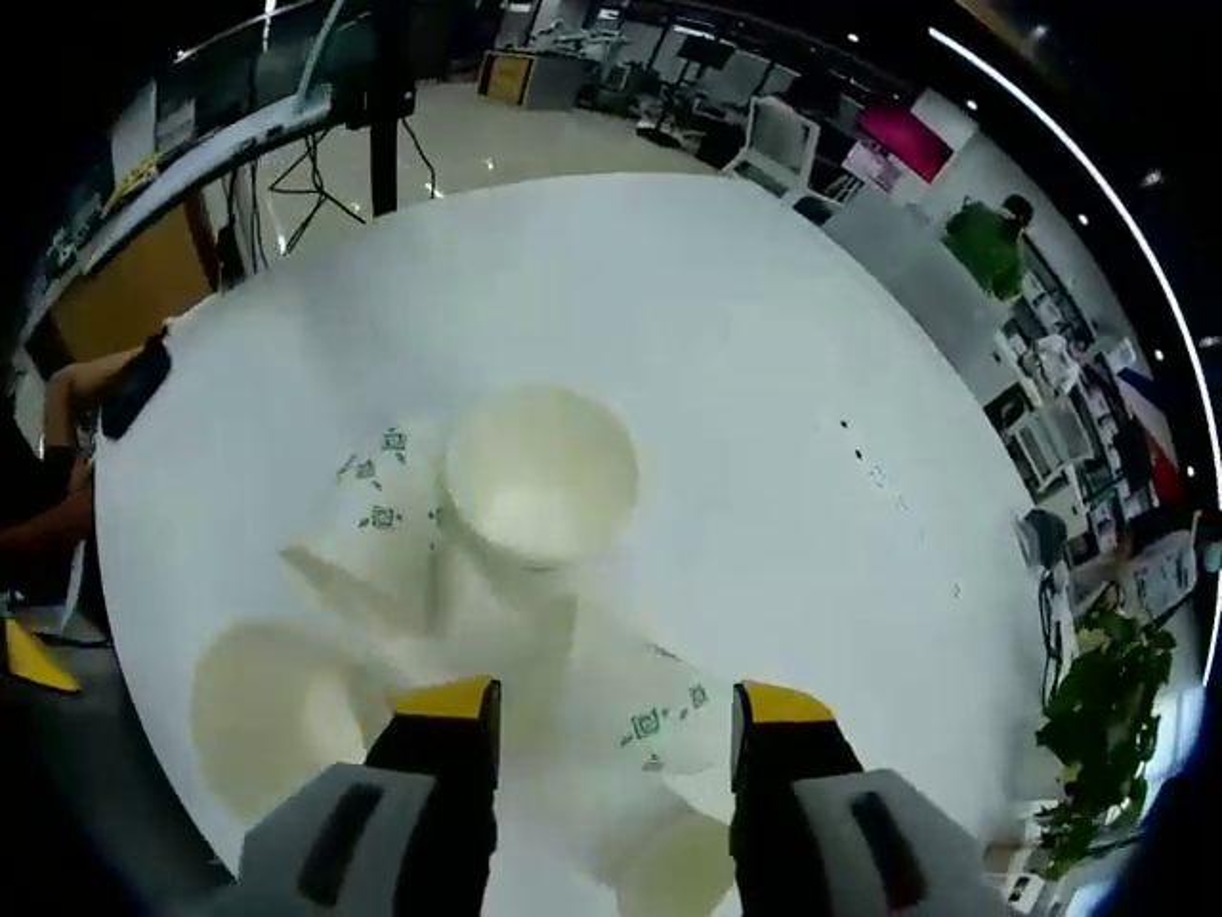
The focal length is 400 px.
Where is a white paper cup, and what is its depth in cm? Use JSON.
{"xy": [541, 463], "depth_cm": 14.7}
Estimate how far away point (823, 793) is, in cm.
4.9
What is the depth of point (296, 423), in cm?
19.9
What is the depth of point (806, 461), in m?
0.308
